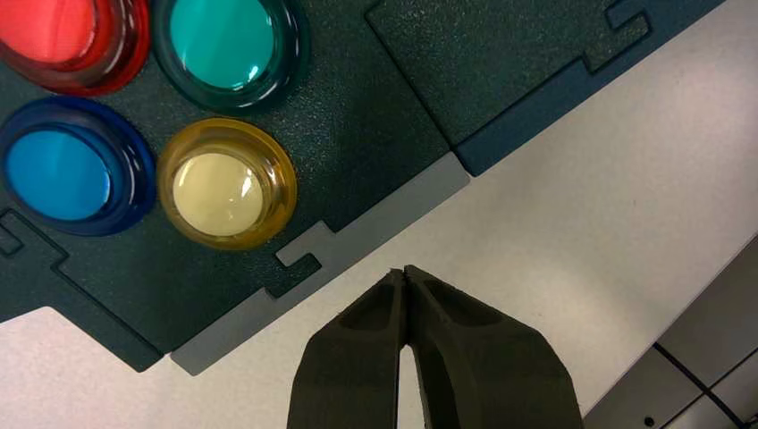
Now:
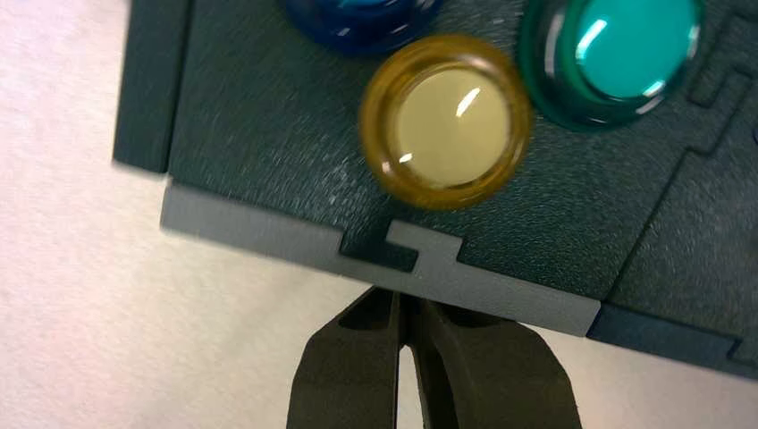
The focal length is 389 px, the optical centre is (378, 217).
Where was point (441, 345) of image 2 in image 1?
on the gripper
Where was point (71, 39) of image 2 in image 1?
out of view
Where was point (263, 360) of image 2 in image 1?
[64, 332]
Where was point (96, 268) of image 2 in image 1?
out of view
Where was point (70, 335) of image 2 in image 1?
out of view
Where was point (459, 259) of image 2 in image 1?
moved
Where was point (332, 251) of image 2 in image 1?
moved
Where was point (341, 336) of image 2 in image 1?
on the gripper
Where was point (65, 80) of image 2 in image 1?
out of view
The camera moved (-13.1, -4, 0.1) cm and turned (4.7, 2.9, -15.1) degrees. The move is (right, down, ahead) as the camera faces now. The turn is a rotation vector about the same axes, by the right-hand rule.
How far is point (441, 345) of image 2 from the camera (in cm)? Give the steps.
In image 1: it moves with the camera, so can't triangulate
Depth by eye ≈ 8.8 cm
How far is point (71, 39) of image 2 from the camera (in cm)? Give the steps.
In image 1: out of view, so can't triangulate
Depth by eye ≈ 14.3 cm
